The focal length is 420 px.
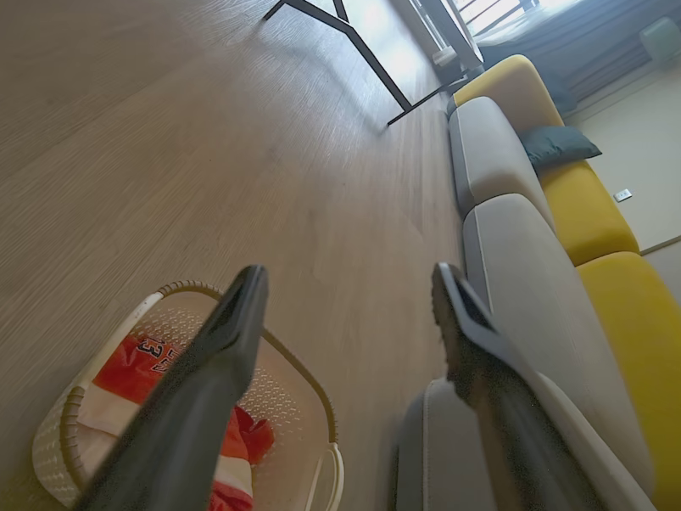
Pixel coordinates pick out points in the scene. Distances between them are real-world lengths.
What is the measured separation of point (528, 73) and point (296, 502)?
9.708 feet

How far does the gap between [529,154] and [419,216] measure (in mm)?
1459

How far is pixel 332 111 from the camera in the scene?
136.8cm

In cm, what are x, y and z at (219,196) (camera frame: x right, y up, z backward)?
(-23.2, 11.4, -79.8)

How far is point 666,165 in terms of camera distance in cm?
246.9

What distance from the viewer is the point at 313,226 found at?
3.280 ft

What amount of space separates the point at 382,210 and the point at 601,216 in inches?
57.73

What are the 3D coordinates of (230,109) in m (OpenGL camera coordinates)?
(-0.253, 0.335, -0.934)

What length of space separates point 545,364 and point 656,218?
175.8 cm

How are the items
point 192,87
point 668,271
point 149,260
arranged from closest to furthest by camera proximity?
point 149,260
point 192,87
point 668,271

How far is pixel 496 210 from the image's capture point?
177.7 centimetres

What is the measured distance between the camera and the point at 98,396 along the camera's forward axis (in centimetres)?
45.0

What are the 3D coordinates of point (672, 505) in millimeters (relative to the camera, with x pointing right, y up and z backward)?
(1037, -785, -1257)

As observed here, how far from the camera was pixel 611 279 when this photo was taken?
185.9 centimetres

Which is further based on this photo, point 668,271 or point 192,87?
point 668,271

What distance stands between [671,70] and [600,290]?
2498 millimetres

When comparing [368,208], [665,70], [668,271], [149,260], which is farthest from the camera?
[665,70]

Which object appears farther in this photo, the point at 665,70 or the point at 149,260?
the point at 665,70

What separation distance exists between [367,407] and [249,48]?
0.966 meters

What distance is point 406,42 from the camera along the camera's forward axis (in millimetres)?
2924

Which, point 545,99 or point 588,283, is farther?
point 545,99

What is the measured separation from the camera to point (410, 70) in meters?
2.622

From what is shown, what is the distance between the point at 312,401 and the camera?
0.567 m
